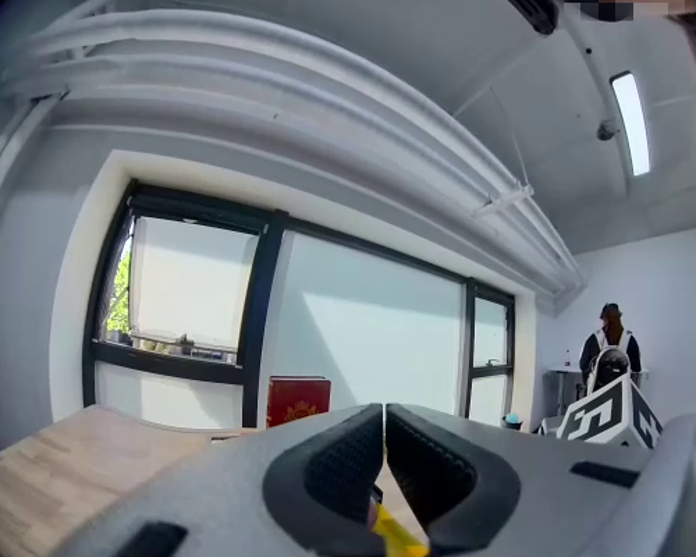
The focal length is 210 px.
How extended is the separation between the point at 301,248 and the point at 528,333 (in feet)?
7.782

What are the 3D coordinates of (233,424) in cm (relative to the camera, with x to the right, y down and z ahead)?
(-63.9, 74.6, 91.7)

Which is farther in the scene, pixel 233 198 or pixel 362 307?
pixel 362 307

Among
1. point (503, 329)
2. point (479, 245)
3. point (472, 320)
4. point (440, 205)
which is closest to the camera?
point (440, 205)

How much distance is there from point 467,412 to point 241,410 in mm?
1702

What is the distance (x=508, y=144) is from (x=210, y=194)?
2.725 meters

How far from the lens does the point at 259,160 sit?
94.2 cm

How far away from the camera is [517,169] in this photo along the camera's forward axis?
195.1 cm

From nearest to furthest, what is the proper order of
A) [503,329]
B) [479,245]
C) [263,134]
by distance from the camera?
[263,134] → [479,245] → [503,329]

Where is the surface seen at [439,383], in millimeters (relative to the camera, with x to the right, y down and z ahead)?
(721, 848, 1455)

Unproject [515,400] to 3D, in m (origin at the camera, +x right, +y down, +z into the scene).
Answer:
(1.788, 1.305, 1.597)

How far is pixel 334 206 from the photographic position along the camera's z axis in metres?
1.079

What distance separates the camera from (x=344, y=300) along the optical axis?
132.4cm

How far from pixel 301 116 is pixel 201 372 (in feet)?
4.081

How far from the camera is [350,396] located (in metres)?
1.205

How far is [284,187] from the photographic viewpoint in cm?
96.9

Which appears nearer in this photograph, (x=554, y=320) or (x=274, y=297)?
(x=274, y=297)

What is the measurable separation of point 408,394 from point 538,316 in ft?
5.753

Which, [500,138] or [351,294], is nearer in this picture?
[351,294]

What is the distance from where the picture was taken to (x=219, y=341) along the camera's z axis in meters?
1.098

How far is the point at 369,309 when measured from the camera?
1.372 metres

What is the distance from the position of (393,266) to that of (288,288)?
2.438ft

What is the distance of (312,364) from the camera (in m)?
1.170
